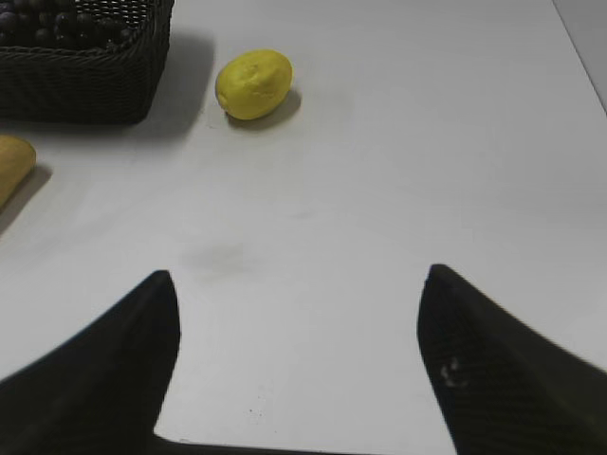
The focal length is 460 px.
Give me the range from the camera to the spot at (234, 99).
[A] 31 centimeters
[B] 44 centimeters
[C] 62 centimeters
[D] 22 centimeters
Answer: [B] 44 centimeters
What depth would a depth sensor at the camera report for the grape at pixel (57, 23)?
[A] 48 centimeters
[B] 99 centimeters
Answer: [A] 48 centimeters
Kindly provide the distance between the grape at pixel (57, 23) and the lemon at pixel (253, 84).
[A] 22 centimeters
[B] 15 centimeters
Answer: [A] 22 centimeters
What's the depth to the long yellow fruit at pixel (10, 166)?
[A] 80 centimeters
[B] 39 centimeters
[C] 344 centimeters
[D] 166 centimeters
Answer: [B] 39 centimeters
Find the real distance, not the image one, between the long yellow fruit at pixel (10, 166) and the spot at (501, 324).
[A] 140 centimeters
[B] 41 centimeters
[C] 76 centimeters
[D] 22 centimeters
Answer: [B] 41 centimeters
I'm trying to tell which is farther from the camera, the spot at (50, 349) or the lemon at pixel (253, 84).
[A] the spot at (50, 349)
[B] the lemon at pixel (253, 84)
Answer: [B] the lemon at pixel (253, 84)
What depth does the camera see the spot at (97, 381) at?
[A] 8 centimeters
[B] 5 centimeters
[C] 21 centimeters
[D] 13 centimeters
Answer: [A] 8 centimeters
